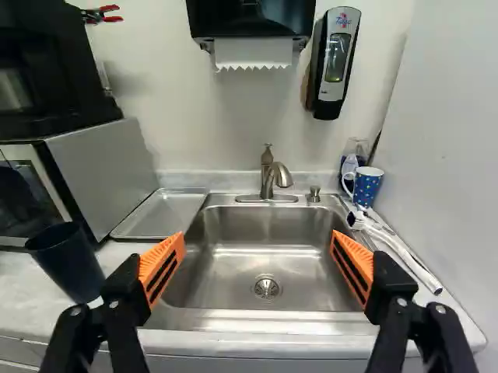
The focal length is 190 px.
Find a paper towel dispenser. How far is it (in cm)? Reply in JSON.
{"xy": [213, 19], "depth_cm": 41.6}
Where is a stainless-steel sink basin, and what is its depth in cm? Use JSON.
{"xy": [258, 272], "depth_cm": 71.3}
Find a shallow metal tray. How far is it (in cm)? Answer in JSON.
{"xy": [168, 211], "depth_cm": 69.7}
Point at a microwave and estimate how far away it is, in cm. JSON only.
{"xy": [87, 176], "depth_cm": 47.3}
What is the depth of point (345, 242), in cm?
15.4
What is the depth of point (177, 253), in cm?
16.9
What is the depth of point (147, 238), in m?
0.563
